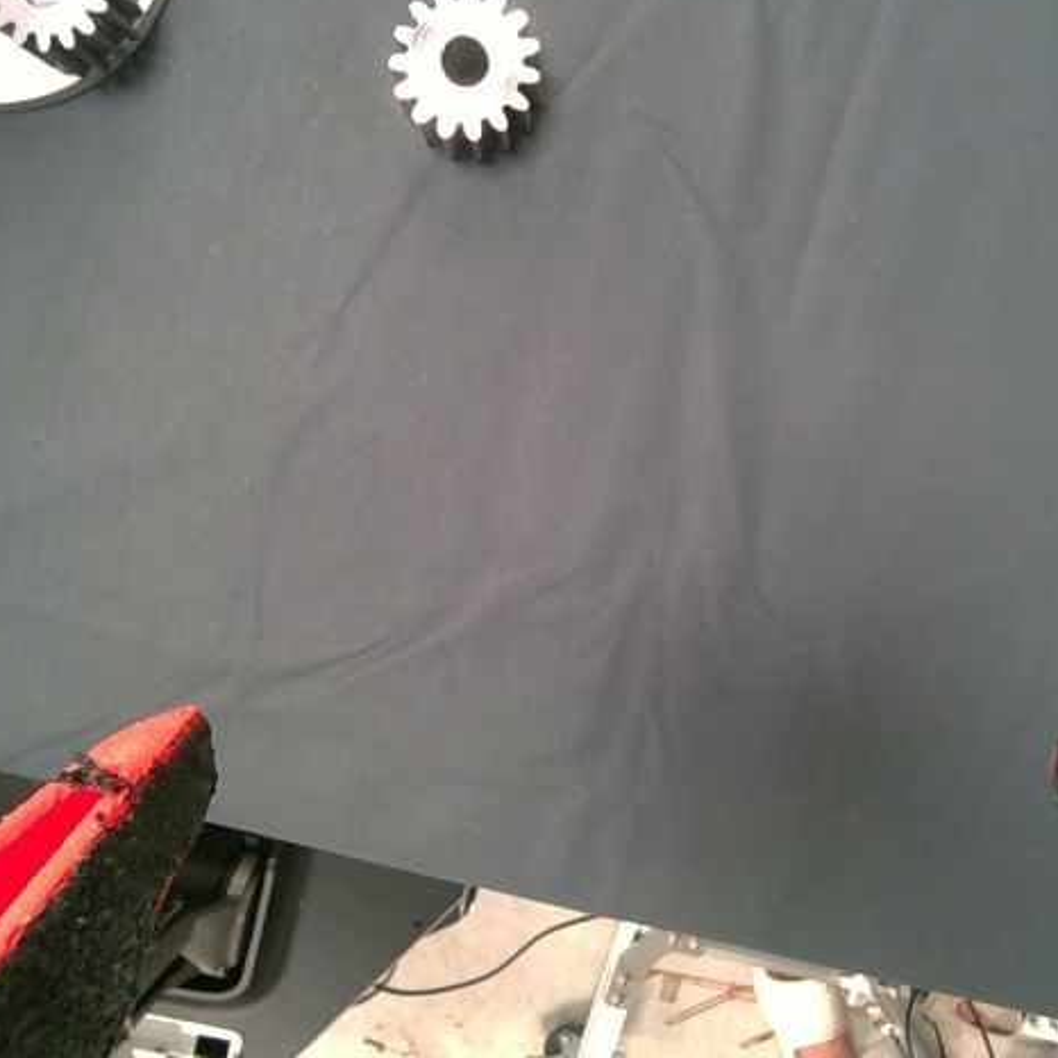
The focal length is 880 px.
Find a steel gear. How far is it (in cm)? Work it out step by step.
Pixel: (466, 60)
Endpoints: (391, 70), (536, 70)
Span in the image = 536 − 391 = 145 px
Physical span ≈ 5.0 cm
Depth = focal length × physical span / span in the image = 880 × 5.0 / 145 = 30.3 cm
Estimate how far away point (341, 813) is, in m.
0.365
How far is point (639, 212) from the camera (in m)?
0.333
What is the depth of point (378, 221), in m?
0.330
